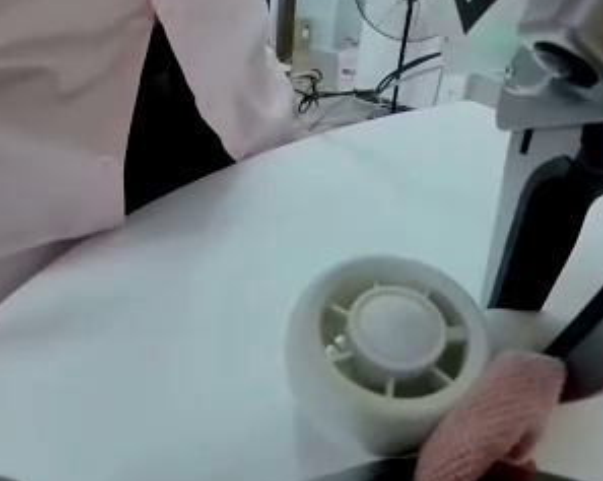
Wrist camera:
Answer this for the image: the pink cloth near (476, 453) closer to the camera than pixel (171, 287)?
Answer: Yes.
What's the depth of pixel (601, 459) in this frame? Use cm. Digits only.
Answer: 6.6
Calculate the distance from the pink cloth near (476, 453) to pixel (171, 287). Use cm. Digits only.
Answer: 17.0
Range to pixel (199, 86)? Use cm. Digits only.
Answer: 25.3
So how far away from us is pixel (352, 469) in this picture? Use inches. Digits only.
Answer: 3.7
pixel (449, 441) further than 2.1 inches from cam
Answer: Yes.
